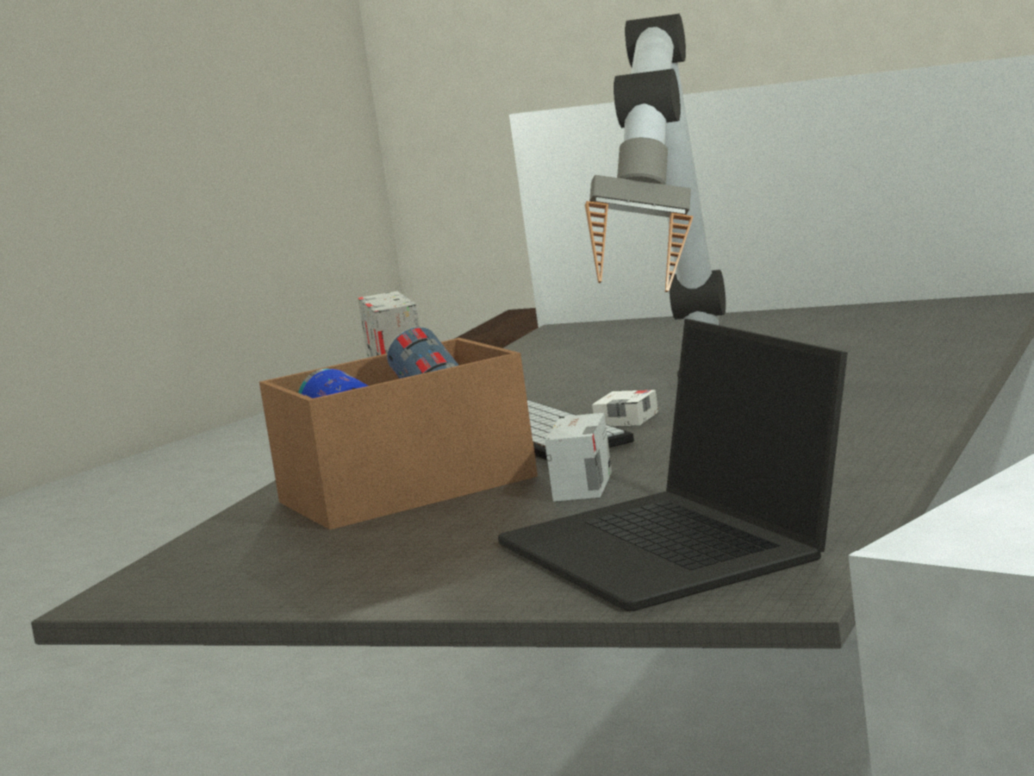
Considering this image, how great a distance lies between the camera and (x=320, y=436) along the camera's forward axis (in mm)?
2452

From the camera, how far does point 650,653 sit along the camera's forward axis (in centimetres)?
374.3

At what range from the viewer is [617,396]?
285.4 centimetres

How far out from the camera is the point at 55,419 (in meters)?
5.988

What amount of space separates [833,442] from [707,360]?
0.286m

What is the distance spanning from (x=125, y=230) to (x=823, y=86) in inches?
128.15

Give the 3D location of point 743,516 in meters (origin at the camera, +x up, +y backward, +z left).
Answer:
(-0.147, -2.216, -0.259)

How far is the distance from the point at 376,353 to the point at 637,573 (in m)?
0.903

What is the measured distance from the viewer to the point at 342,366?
2659 millimetres

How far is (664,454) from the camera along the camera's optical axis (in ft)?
8.577

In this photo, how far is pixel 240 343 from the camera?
6512 mm

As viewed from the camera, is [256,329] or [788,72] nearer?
[788,72]

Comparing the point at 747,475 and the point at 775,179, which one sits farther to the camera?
the point at 775,179

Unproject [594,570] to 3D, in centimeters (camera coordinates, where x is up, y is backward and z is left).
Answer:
(-19.9, -210.8, -8.5)

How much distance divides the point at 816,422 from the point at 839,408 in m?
0.038

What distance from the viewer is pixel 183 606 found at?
2230mm

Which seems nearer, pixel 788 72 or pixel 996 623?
pixel 996 623
